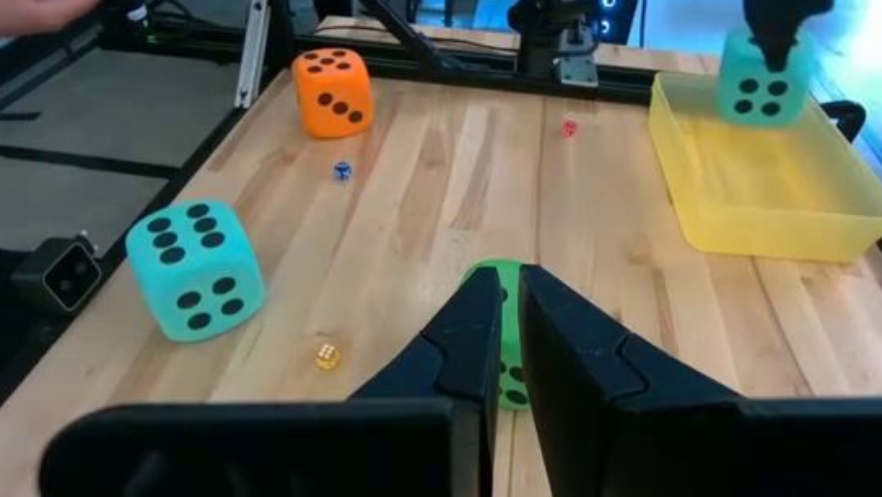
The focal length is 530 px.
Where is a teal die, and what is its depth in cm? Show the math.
Pixel: (189, 250)
Edges: (170, 208), (223, 330)
Size in the image = sqrt((223 - 170)^2 + (330 - 208)^2) = 133 px
Physical size ≈ 10.4 cm
Depth = focal length * physical size / size in the image = 530 * 10.4 / 133 = 41.4 cm
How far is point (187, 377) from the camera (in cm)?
39.6
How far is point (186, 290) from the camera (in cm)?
38.0
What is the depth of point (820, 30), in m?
3.085
